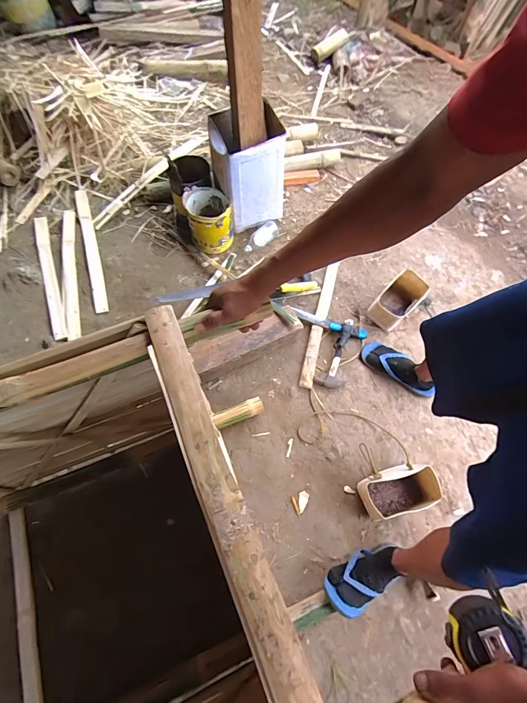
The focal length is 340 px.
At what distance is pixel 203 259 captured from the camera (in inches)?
54.37

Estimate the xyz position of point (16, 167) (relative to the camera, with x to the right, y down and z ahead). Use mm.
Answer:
(-1085, -810, 1505)

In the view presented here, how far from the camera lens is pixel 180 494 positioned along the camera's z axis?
106.8 cm

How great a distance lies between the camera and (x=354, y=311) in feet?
4.185

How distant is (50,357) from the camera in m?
0.509

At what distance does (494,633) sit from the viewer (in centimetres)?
37.0

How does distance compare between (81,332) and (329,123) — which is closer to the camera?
(81,332)

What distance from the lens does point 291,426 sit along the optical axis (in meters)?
1.085

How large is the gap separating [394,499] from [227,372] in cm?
64.0

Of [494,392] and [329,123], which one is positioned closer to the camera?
[494,392]

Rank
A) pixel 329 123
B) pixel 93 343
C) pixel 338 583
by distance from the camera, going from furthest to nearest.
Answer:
pixel 329 123 > pixel 338 583 > pixel 93 343

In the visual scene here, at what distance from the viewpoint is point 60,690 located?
0.826m

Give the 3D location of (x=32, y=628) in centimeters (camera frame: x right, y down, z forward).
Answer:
(-58.1, 69.6, 86.0)

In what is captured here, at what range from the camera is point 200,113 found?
1.779 metres

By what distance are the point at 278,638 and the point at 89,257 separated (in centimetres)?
140.8

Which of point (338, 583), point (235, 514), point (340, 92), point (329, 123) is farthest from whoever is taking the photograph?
point (340, 92)

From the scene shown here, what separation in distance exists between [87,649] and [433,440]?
3.723ft

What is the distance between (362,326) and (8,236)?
4.819 feet

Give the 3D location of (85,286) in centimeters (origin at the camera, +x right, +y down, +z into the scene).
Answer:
(-67.8, -24.6, 130.1)

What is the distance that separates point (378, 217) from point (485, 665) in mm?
497

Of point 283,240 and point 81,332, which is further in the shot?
point 283,240

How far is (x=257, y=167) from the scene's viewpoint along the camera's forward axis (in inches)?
46.95

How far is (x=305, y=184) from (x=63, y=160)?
1.069 meters
